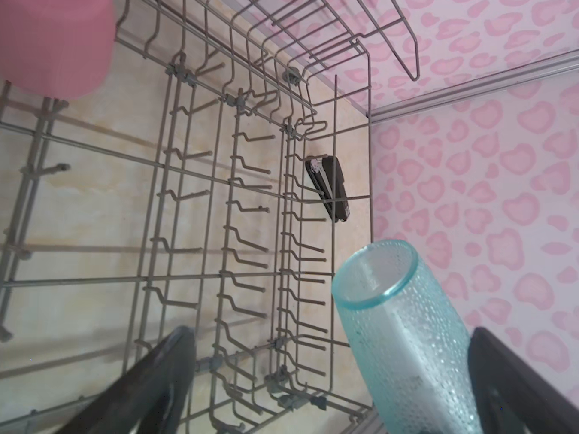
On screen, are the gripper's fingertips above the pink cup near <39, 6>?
No.
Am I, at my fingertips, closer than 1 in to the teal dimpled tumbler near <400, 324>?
No
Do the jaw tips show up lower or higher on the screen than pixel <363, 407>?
The jaw tips are higher in the frame.
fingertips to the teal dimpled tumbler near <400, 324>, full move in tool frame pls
The gripper should go 0.039 m right, 0.043 m down and 0.041 m forward.
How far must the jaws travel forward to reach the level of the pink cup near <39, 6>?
0.128 m.
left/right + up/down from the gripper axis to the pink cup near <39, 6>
To center the pink cup near <39, 6> on the tool axis, the gripper moves 0.162 m left and 0.097 m up.
